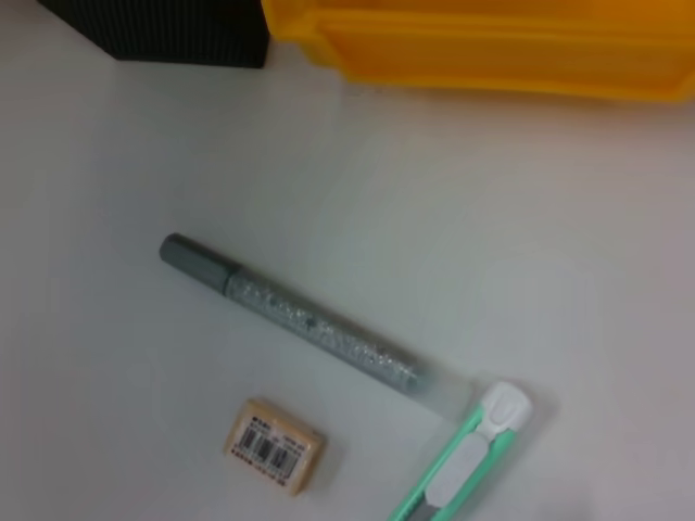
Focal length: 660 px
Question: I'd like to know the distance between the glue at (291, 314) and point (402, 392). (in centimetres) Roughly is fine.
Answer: 5

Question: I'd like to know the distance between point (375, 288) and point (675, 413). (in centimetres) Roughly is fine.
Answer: 11

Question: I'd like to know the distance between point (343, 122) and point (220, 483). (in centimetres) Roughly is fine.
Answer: 15

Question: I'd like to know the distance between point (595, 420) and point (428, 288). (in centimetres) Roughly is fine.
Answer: 7

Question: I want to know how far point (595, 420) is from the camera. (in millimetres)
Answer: 218

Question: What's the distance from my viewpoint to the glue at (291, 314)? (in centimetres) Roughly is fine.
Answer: 24

